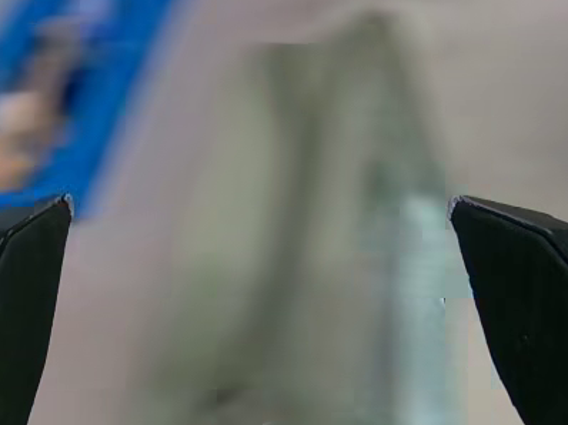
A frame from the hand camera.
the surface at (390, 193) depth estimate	35 cm
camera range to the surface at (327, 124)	40 cm
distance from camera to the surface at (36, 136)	51 cm
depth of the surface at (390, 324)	31 cm
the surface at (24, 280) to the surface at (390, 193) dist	30 cm
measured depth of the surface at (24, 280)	8 cm
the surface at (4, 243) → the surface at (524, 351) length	7 cm
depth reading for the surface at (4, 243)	7 cm
